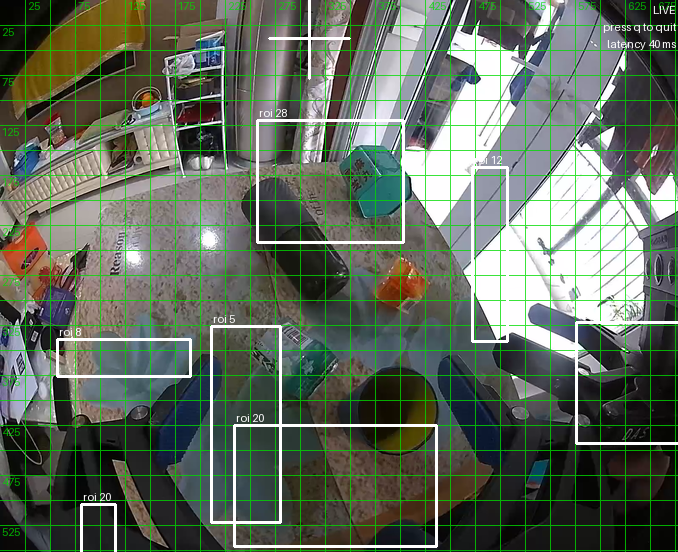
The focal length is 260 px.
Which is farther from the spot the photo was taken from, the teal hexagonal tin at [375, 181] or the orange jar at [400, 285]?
the teal hexagonal tin
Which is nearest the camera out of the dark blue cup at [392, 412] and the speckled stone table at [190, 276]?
the dark blue cup
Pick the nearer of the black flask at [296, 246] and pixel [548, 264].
the black flask at [296, 246]
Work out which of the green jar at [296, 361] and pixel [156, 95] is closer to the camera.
the green jar at [296, 361]
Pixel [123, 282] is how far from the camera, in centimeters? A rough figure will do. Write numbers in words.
thirty centimetres
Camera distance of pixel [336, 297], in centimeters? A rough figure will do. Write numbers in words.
thirty-six centimetres
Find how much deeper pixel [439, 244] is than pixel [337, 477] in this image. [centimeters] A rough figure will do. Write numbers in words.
twenty-one centimetres
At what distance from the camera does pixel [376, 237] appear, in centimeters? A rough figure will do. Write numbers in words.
forty-three centimetres
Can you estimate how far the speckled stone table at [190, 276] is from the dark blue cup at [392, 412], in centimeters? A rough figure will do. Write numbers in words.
thirty-two centimetres
